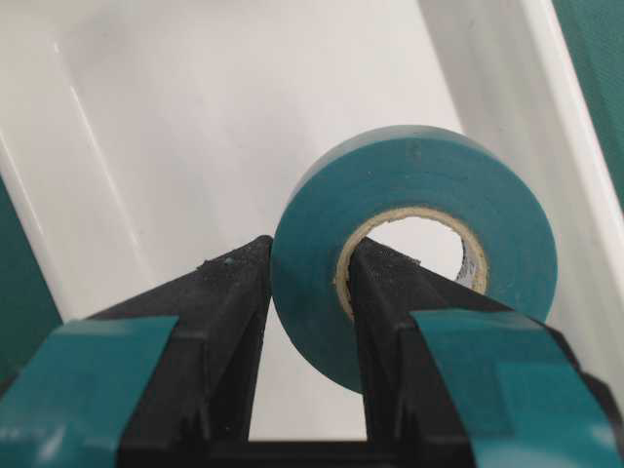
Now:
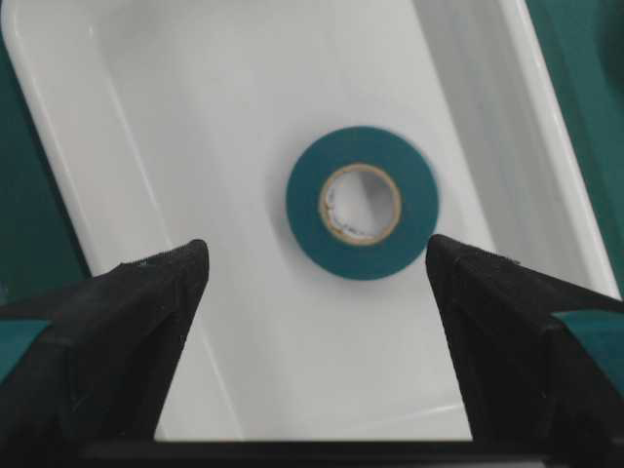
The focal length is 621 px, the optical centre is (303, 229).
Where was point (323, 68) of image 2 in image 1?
[319, 84]
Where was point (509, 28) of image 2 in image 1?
[538, 41]
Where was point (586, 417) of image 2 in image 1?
on the gripper
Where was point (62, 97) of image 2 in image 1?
[24, 122]
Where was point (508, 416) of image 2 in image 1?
on the gripper
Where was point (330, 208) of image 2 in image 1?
hidden
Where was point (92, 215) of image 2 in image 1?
[62, 256]
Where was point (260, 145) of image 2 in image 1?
[251, 171]
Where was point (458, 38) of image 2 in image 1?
[474, 48]
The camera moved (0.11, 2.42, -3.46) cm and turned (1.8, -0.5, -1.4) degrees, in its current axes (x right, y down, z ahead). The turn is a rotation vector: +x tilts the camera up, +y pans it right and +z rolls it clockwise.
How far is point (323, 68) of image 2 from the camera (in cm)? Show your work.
Match in image 1: (319, 84)
Lens distortion: small
With the camera's turn undone = (319, 84) rotated by (-1.8, 0.5, 1.4) degrees = (328, 105)
Disparity in y = 105 - 68 = 37 px
Pixels from centre = 105 - 229 = -124 px
Depth = (focal length * move down - pixels from centre * move ahead) / disparity = (621 * 2.42 - (-124) * (-3.46)) / 37 = (1502.82 - 429.04) / 37 = 1073.78 / 37 = 29.0 cm
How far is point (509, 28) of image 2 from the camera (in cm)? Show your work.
Match in image 1: (538, 41)
Lens distortion: small
With the camera's turn undone = (538, 41) rotated by (-1.8, 0.5, 1.4) degrees = (546, 67)
Disparity in y = 67 - 28 = 39 px
Pixels from centre = 67 - 229 = -162 px
Depth = (focal length * move down - pixels from centre * move ahead) / disparity = (621 * 2.42 - (-162) * (-3.46)) / 39 = (1502.82 - 560.52) / 39 = 942.3 / 39 = 24.2 cm
